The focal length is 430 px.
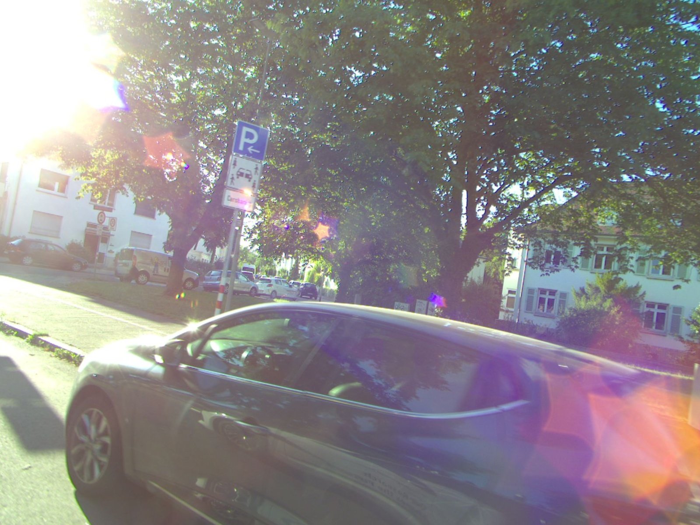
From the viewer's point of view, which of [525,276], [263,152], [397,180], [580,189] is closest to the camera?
[263,152]

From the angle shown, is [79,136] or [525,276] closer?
[79,136]

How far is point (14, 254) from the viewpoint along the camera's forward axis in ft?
77.8

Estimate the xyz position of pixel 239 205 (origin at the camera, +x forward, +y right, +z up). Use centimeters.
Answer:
(562, -142, 70)

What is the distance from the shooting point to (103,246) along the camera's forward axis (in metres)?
33.0

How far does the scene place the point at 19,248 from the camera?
24041 mm

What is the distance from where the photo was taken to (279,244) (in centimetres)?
2373

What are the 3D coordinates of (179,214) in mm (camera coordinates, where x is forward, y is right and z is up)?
(16140, -6296, 1710)

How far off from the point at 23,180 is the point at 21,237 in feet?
11.5

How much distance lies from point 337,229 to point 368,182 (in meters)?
6.24

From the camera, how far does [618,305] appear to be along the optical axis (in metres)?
27.5

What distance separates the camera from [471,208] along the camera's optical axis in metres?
11.1

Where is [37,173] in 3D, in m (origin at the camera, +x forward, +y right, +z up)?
(29.17, -20.64, 5.68)

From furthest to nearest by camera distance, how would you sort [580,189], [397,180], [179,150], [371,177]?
[179,150] → [371,177] → [397,180] → [580,189]

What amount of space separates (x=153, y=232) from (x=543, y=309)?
31801mm

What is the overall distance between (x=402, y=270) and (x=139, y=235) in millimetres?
23638

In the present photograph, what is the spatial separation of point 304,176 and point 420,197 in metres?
2.88

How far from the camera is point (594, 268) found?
28868 mm

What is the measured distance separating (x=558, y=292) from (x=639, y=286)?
4.84 metres

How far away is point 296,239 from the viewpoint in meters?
21.6

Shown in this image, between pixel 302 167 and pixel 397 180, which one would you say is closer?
pixel 397 180

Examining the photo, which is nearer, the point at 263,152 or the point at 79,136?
the point at 263,152

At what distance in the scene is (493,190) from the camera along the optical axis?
375 inches
